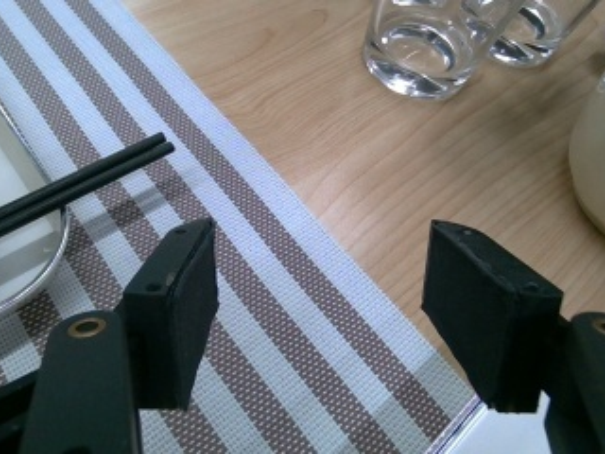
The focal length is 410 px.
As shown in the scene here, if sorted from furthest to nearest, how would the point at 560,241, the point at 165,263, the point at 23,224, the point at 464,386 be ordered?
the point at 560,241 > the point at 464,386 > the point at 23,224 > the point at 165,263

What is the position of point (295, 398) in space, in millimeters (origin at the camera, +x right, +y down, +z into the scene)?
(-2, 60, 144)

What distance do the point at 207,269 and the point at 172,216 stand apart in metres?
0.086

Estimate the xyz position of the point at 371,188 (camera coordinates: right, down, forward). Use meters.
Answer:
(0.032, -0.018, 0.195)

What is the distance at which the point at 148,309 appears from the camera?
6.9 cm

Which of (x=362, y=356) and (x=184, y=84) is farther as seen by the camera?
(x=184, y=84)

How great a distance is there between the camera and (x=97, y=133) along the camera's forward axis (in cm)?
18.3

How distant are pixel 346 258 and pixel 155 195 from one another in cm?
8.6

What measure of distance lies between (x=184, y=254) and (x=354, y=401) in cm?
9.6

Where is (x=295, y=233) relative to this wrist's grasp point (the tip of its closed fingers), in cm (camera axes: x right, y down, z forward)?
(-0.8, -0.4, 6.3)

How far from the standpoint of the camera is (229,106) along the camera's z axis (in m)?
0.205

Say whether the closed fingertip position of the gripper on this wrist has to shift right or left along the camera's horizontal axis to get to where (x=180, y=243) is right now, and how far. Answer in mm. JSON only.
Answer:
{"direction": "left", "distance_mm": 32}

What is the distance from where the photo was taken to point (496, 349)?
0.247 ft

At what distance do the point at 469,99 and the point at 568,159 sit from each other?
0.203ft

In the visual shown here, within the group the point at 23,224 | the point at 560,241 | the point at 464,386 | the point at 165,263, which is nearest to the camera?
the point at 165,263

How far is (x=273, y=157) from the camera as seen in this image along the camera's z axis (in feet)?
0.635

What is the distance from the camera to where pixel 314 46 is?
0.238m

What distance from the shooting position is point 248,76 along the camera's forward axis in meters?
0.217

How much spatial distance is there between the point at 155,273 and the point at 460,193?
167mm

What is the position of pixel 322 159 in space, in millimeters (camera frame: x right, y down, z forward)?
(9, -32, 198)

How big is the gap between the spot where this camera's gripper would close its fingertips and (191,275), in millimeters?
43

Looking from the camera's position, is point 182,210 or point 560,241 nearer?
point 182,210

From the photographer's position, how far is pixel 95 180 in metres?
0.145

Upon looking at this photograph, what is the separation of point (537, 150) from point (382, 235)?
112mm

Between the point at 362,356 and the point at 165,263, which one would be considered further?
the point at 362,356

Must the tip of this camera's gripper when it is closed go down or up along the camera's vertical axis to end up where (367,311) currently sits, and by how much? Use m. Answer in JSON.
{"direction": "down", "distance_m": 0.027}

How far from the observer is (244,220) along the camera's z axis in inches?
6.88
